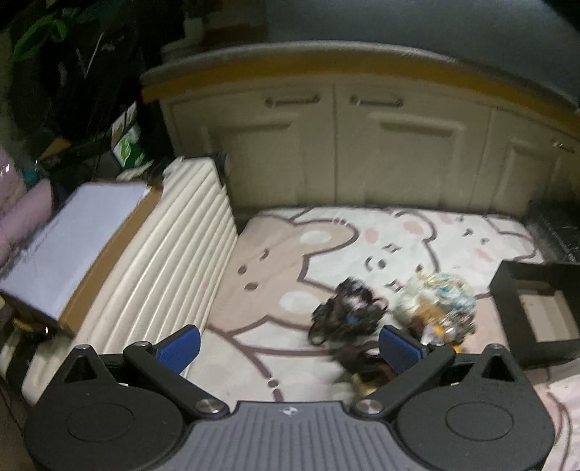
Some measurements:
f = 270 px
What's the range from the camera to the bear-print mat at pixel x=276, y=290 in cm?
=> 46.1
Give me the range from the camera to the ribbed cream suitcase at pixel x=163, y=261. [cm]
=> 32.5
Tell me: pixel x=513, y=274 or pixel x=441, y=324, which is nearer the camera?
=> pixel x=441, y=324
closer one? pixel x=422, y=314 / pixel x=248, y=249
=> pixel x=422, y=314
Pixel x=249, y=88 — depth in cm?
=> 44.6
